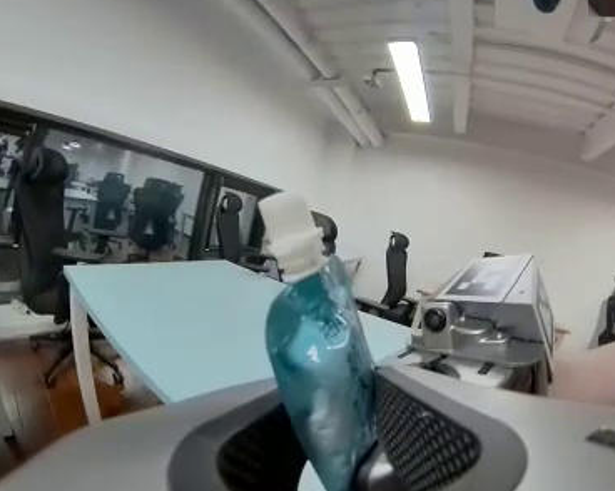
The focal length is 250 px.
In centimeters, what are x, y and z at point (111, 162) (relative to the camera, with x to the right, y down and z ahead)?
(-155.5, -63.6, 170.6)

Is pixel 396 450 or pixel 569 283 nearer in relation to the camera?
pixel 396 450

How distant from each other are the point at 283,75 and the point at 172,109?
54.92 inches

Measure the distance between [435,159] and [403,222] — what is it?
3.129 ft

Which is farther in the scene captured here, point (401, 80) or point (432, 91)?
point (432, 91)

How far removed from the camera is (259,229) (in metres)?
3.331

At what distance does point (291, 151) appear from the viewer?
3002mm

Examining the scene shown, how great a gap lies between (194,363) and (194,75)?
2.132 m

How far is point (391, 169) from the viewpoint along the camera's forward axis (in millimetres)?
3245

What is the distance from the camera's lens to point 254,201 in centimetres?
325.3

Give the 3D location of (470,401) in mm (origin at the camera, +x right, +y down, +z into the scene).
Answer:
(49, 50, 61)

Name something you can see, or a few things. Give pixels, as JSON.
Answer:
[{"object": "bottle", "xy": [321, 348]}]

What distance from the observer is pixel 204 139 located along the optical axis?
2.008 m

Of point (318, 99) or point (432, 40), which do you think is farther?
point (318, 99)

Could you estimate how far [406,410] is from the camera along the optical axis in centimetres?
7.8

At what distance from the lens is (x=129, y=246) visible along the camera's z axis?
2.036 metres

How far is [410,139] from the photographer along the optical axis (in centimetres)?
312.2

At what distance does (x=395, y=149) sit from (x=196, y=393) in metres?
3.538
